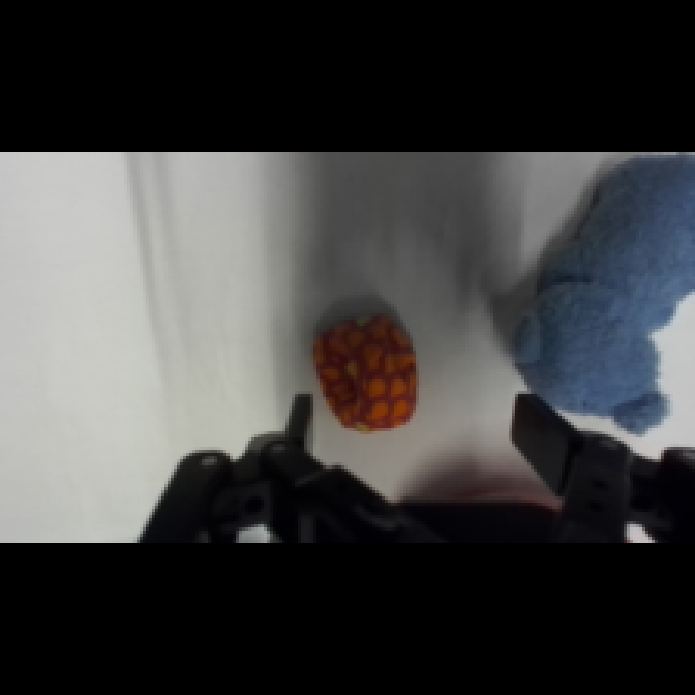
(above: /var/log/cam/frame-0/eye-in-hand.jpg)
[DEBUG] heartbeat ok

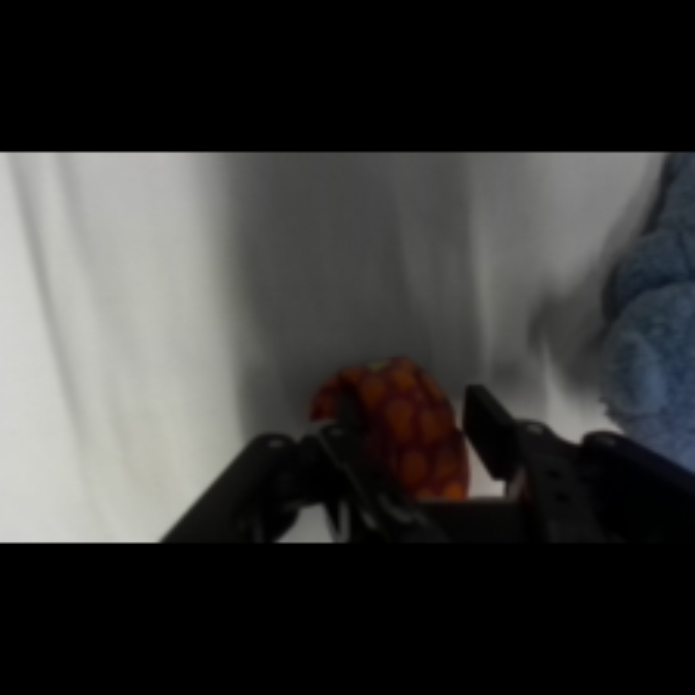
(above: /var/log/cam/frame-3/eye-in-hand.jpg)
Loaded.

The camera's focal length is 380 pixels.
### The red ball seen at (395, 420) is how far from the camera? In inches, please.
5.2 inches.

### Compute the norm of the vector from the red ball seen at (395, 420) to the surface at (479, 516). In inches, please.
2.0 inches or so.

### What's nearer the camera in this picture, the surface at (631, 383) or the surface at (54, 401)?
Closer: the surface at (631, 383)

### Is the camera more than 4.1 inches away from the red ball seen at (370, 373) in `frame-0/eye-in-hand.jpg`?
yes

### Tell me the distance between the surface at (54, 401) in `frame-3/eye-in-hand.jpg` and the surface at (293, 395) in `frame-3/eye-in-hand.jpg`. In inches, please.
I get 4.3 inches.

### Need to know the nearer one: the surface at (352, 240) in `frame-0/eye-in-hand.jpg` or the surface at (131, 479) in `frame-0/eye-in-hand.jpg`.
That's the surface at (352, 240) in `frame-0/eye-in-hand.jpg`.

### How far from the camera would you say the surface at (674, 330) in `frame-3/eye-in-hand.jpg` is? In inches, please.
Around 5.0 inches.

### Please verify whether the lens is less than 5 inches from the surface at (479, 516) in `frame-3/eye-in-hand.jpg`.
yes

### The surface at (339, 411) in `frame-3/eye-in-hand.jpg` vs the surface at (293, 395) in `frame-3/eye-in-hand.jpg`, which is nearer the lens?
the surface at (339, 411) in `frame-3/eye-in-hand.jpg`

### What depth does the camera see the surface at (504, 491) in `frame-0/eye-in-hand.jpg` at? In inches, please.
Roughly 11.0 inches from the viewpoint.

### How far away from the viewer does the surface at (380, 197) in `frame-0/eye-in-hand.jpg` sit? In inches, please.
It's 9.2 inches away.

